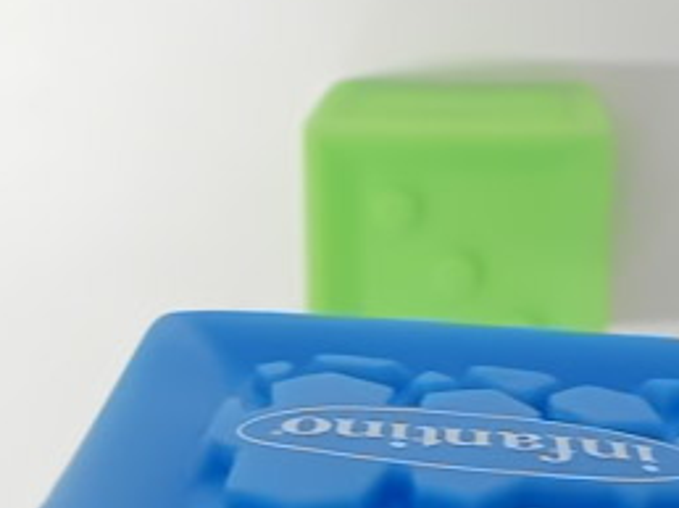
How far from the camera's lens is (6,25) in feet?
0.914

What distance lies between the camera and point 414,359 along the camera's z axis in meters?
0.106

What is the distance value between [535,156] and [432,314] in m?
0.033

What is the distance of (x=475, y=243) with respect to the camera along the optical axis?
227 mm

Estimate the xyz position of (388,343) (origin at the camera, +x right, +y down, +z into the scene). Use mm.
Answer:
(4, 7, 108)

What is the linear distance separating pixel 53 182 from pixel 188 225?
0.029 meters

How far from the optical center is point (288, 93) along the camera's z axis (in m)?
0.276

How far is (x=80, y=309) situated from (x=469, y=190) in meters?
0.105

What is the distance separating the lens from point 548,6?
0.267 m

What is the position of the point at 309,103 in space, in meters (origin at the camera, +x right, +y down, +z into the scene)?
(-0.006, -0.031, 0.277)

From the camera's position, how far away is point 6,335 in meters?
0.296

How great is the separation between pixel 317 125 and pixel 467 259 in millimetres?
34

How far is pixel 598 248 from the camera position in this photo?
224 mm

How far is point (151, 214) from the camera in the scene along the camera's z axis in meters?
0.286

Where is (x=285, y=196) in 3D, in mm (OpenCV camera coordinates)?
(-11, -12, 282)

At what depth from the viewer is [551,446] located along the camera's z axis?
92 mm
